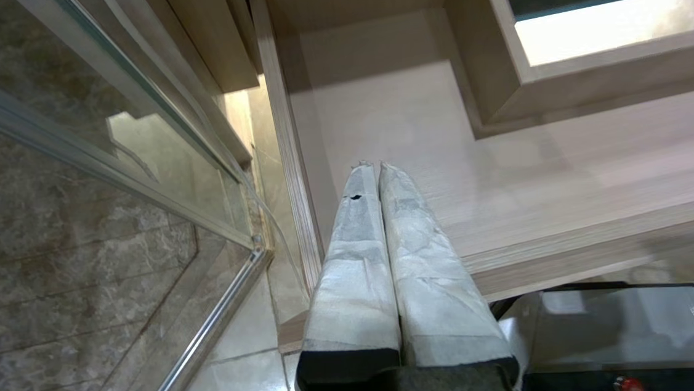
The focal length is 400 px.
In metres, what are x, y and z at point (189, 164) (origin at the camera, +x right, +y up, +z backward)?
(-0.178, 0.035, -0.441)

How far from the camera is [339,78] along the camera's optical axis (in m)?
0.509

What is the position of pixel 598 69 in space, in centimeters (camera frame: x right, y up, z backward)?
(25.9, 12.9, -40.7)

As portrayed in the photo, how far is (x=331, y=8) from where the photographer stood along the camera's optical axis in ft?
1.589

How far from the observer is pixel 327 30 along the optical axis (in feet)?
1.703

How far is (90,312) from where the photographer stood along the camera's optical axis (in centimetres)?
60.9

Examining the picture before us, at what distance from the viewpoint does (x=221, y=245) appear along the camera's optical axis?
25.20 inches

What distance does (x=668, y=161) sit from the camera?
0.511 metres

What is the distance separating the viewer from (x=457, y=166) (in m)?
0.495

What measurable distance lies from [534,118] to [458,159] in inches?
4.45

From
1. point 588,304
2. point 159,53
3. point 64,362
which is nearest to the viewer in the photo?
point 159,53

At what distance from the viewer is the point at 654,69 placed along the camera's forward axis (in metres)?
0.446

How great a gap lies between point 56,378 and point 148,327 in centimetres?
14.9

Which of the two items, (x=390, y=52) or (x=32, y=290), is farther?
(x=32, y=290)

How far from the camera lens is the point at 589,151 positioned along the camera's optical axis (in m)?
0.507

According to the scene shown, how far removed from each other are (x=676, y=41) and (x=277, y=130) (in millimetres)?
417

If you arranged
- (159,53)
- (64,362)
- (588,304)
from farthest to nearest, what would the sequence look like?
(64,362) > (588,304) > (159,53)

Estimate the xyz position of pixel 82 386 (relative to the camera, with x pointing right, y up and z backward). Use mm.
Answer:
(-400, -288, -584)

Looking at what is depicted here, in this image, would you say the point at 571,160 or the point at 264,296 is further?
the point at 264,296

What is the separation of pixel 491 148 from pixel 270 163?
37.8 centimetres

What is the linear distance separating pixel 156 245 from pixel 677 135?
772 millimetres

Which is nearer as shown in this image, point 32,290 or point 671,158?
point 671,158

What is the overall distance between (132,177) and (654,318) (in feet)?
1.891
